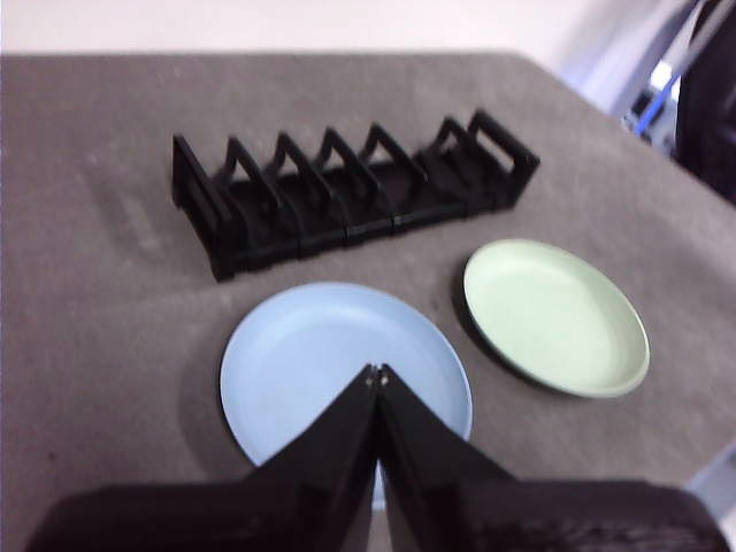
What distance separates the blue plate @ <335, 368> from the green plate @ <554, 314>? 25.8 cm
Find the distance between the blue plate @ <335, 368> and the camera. 44.3 cm
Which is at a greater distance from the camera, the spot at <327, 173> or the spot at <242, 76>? The spot at <242, 76>
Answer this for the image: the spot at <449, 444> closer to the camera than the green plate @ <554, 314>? Yes
